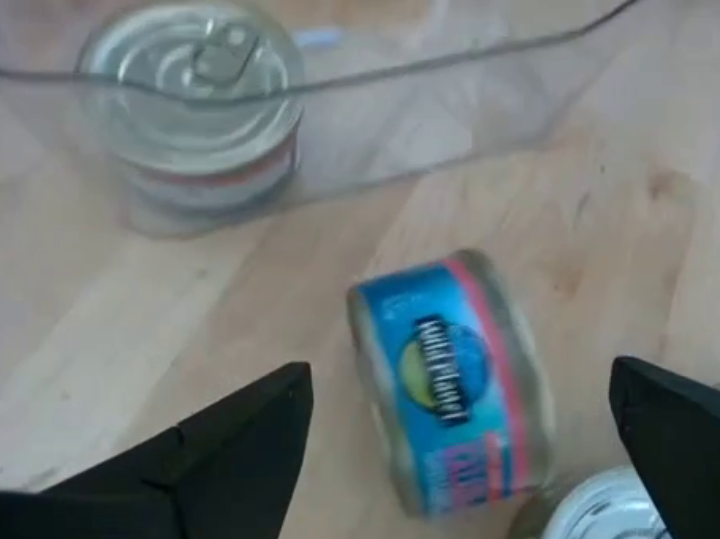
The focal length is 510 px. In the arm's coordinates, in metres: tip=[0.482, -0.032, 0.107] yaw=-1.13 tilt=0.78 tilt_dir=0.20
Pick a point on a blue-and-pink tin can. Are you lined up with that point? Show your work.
Blue-and-pink tin can: at (456, 399)
Going straight down, the gripper lands at: (426, 399)
Error right in the image: about 0.008 m
Error up in the image: about 0.000 m
Image right, in the arm's axes = (cos(yaw), sin(yaw)) = (cos(-1.13), sin(-1.13)) = (0.427, -0.904)
Image up, in the arm's axes = (-sin(yaw), cos(yaw)) = (0.904, 0.427)
Move = error right * image right + error up * image up = 0.008 * (0.427, -0.904) + 0.000 * (0.904, 0.427) = (0.003, -0.007) m
Goal = tip + move = (0.482, -0.032) + (0.003, -0.007) = (0.485, -0.039) m
Length of the move = sqrt(0.003^2 + (-0.007)^2) = 0.008 m
Lined up (within 0.02 m)? 0.008 < 0.02, so yes
